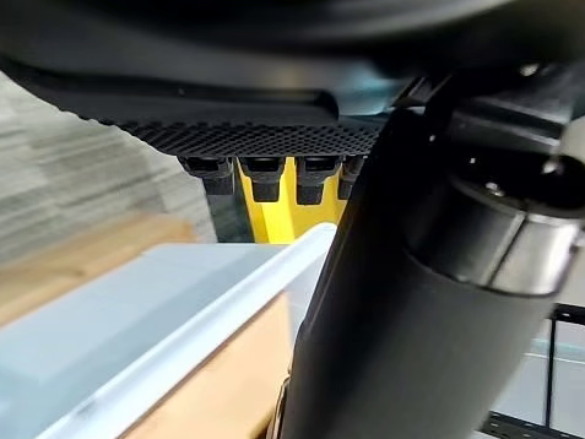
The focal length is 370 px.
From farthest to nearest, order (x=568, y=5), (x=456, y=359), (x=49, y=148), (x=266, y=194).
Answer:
1. (x=49, y=148)
2. (x=266, y=194)
3. (x=456, y=359)
4. (x=568, y=5)

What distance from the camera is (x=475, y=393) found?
0.222ft

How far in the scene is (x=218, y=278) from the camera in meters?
0.394

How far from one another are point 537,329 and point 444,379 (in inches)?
0.74

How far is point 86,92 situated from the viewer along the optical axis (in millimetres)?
62

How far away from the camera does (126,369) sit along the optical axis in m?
0.278

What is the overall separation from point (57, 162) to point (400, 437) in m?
0.734

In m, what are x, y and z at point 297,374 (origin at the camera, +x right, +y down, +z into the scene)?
(0.001, 0.036, 0.084)

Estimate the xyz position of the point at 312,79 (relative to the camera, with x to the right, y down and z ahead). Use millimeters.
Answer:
(3, -21, 57)

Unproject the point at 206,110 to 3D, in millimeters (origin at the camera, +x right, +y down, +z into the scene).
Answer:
(-15, -19, 65)

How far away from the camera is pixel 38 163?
62.8 cm

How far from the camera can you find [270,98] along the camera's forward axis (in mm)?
61

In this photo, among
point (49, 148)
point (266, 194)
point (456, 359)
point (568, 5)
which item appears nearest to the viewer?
point (568, 5)

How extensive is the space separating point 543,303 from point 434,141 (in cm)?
3.2

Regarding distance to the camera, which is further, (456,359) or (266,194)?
(266,194)

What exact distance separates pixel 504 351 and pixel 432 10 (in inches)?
2.17

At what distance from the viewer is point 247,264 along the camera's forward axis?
0.412 m

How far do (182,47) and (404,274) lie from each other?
0.048 m

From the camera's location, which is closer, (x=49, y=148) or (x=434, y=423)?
(x=434, y=423)

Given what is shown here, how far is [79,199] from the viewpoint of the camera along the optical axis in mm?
686

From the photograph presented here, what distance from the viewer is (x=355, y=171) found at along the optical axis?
144 millimetres
